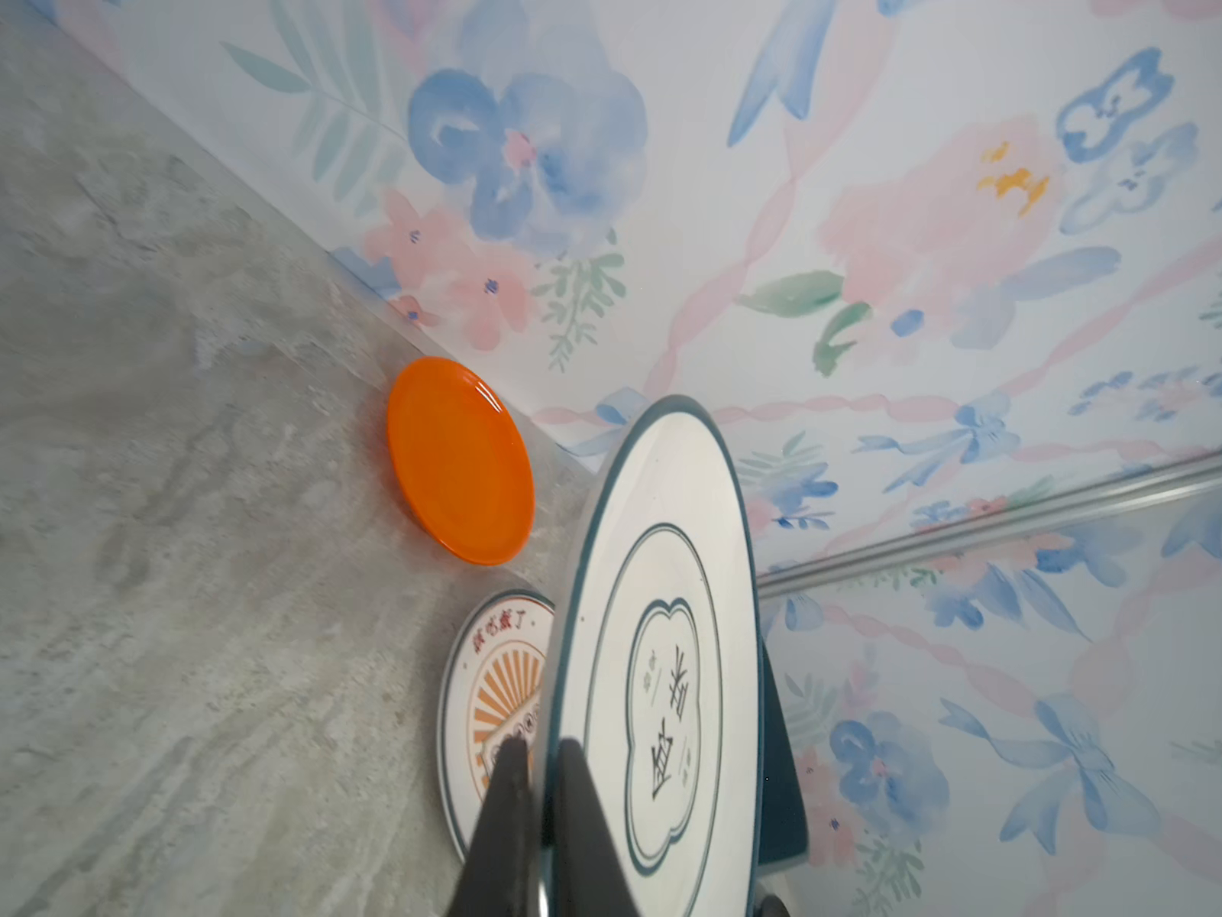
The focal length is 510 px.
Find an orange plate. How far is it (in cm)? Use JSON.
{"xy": [456, 444], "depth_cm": 39.1}
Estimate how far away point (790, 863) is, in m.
0.489
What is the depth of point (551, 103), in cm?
31.3
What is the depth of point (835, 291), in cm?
43.7
